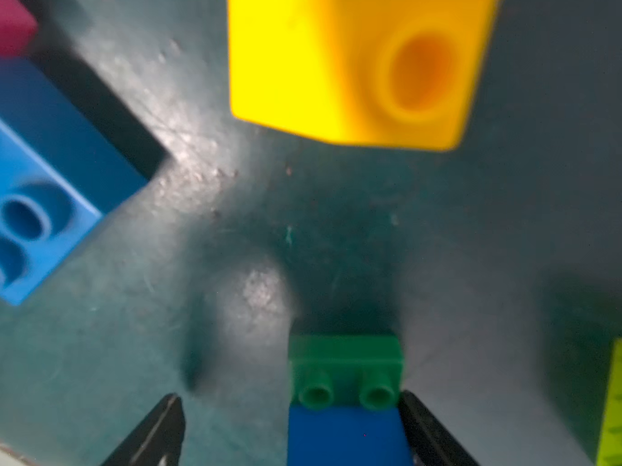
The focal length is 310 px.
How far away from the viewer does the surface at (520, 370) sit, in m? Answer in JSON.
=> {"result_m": 0.103}
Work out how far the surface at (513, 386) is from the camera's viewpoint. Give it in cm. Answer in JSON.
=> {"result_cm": 10.6}
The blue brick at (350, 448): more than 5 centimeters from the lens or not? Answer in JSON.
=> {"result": true}
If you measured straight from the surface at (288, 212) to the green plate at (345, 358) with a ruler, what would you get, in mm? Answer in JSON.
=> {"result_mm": 39}
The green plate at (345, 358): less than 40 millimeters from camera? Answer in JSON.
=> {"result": false}
